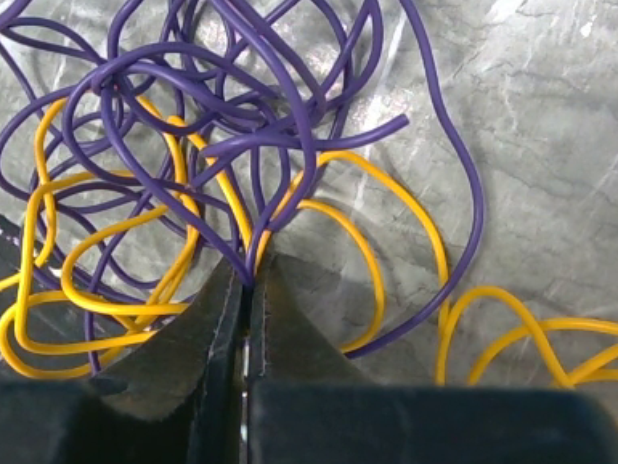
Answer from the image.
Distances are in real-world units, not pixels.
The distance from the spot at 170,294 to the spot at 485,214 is 8.0 centimetres.
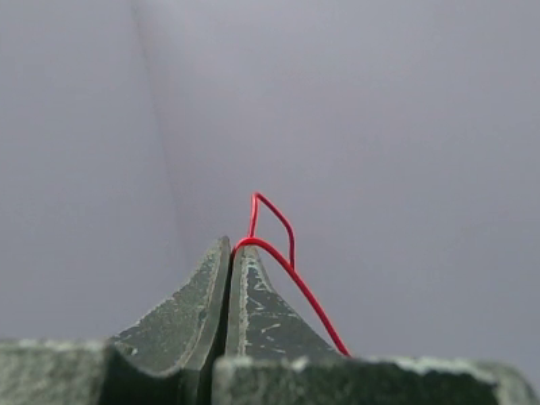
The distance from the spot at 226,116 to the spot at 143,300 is 28.5 centimetres.
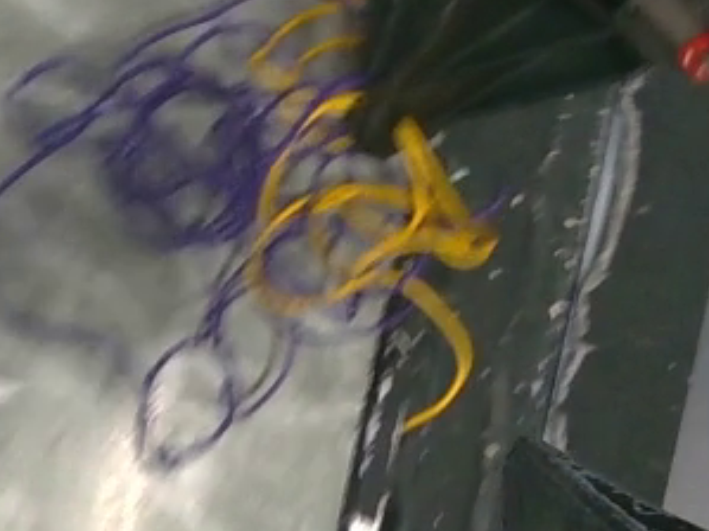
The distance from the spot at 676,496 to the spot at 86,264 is 22.0 centimetres.
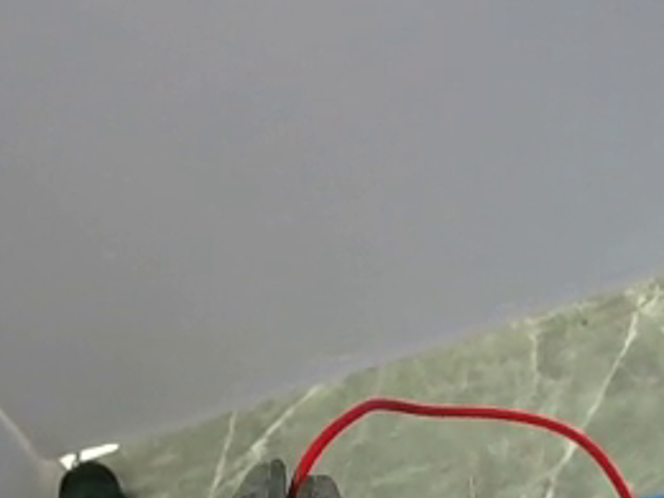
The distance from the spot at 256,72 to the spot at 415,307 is 20.5 centimetres.
